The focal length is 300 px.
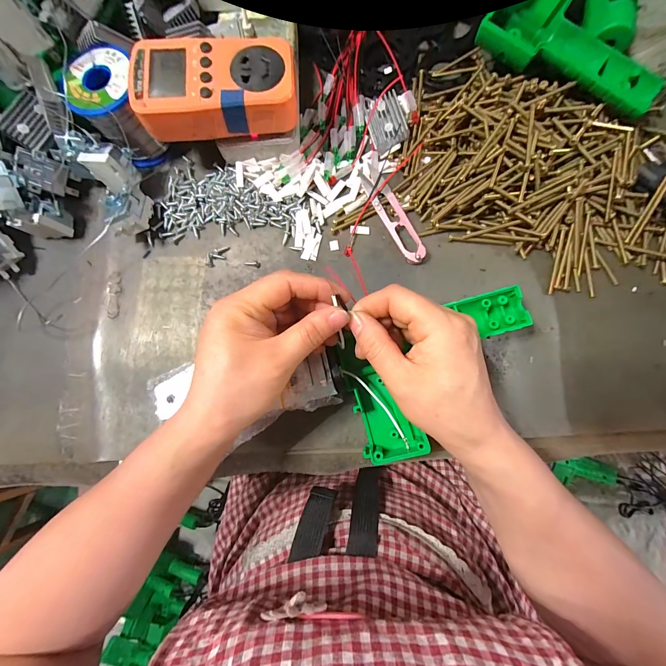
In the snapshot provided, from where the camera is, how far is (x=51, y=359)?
10.72 inches

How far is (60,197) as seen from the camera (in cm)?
28.7

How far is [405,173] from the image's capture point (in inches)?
11.10

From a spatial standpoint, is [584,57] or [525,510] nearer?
[525,510]

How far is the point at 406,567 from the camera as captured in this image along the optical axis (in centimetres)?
25.0

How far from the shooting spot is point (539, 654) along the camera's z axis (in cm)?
15.7

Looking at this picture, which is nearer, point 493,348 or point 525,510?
point 525,510

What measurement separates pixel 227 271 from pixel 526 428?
0.296 meters

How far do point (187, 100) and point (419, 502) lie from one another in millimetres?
419

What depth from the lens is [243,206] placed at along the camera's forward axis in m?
0.281

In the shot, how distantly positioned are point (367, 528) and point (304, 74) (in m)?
0.445

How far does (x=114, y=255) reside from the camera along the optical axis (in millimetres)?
286

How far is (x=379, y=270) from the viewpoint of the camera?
26.9 cm

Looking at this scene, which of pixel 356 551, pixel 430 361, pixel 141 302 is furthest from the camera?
pixel 141 302

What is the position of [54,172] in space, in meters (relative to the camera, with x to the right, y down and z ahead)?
(-0.259, -0.149, 0.276)

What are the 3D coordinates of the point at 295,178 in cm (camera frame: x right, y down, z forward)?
(-3.5, -14.5, 27.7)

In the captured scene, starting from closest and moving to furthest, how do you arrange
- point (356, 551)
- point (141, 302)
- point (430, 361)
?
point (430, 361), point (356, 551), point (141, 302)

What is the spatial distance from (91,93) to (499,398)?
42.3 cm

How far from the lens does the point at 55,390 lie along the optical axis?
267 millimetres

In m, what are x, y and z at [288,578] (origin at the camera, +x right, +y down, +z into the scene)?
(-0.035, 0.194, 0.235)

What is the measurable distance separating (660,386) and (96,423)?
47.9cm

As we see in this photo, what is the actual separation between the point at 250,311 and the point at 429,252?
0.180m

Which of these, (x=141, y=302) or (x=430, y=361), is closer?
(x=430, y=361)
